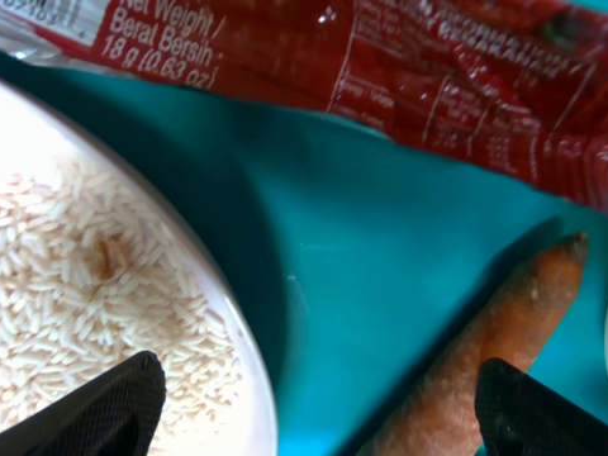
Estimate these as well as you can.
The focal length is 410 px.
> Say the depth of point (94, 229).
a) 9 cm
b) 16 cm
a
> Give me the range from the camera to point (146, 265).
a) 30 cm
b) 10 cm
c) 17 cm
b
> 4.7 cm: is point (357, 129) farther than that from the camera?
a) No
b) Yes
b
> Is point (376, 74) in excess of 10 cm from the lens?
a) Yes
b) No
b
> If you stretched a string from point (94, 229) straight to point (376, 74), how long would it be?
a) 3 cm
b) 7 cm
b
